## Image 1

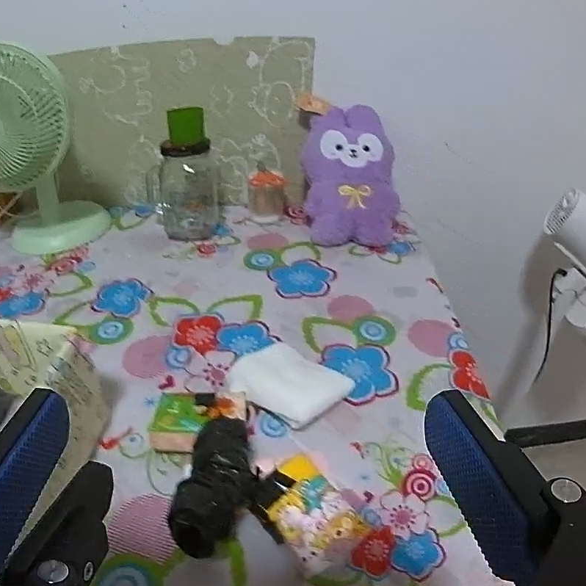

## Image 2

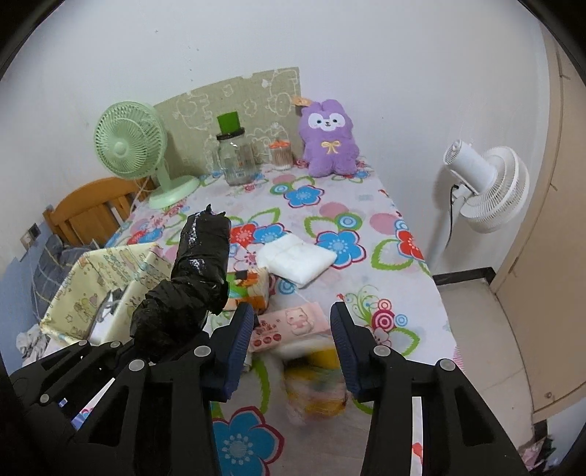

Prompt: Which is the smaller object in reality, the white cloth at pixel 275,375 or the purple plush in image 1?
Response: the white cloth

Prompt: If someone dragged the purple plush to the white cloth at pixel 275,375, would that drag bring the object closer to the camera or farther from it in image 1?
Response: closer

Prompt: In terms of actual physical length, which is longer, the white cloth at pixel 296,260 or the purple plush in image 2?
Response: the purple plush

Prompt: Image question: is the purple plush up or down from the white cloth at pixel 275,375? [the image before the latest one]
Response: up

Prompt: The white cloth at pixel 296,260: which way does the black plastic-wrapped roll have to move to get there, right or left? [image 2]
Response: right

